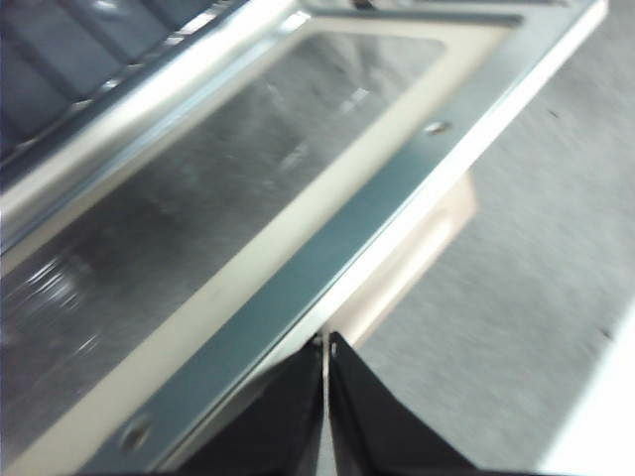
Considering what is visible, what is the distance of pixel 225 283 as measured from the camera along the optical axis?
0.14m

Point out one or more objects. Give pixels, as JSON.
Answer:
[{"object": "handle", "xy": [417, 248]}]

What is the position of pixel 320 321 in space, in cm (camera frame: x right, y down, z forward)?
(-0.1, 2.1, 11.3)

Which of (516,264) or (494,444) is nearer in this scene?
(494,444)

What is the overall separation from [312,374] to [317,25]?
0.722 ft

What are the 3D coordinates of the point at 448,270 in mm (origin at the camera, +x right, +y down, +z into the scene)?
(80, 20, 290)

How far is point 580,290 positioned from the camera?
31.0 cm

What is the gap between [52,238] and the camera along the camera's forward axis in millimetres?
218

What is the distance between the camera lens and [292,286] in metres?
0.12

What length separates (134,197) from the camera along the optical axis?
0.22m

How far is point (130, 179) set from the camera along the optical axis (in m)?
0.23

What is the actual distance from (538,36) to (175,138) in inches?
6.93

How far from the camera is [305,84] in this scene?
22.3 centimetres

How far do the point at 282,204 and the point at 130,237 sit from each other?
0.269 feet

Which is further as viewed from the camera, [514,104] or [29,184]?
[29,184]

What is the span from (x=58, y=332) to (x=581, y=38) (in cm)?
20.7

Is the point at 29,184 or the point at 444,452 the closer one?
the point at 444,452

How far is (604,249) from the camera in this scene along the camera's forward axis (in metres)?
0.32
